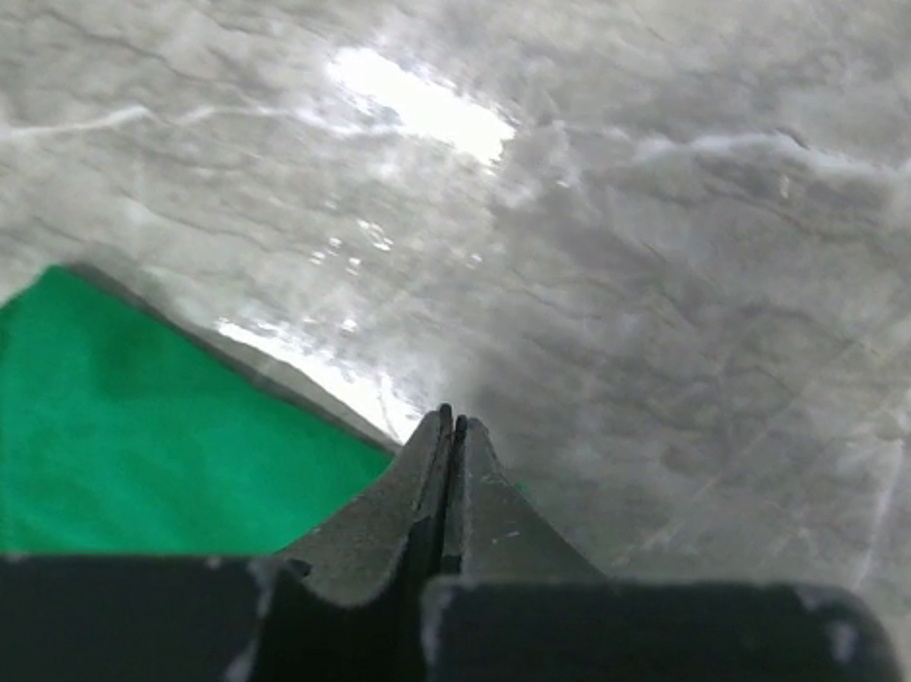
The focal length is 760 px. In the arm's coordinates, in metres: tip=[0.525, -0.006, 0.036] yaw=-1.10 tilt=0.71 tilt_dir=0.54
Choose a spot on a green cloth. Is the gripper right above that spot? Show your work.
Green cloth: pixel (74, 429)
Going straight down, the gripper lands at: (466, 406)
Gap right in the image ≈ -0.080 m
Gap up in the image ≈ -0.003 m
Image right, in the arm's axes = (cos(yaw), sin(yaw)) = (cos(-1.10), sin(-1.10)) = (0.454, -0.891)
Image up, in the arm's axes = (-sin(yaw), cos(yaw)) = (0.891, 0.454)
Move = gap right × image right + gap up × image up = -0.080 × (0.454, -0.891) + (-0.003) × (0.891, 0.454) = (-0.039, 0.070) m
New position = tip + move = (0.525, -0.006) + (-0.039, 0.070) = (0.486, 0.064) m
Distance to move = √((-0.039)² + 0.070²) = 0.080 m
Lined up (within 0.02 m)? 0.080 ≥ 0.02, so no
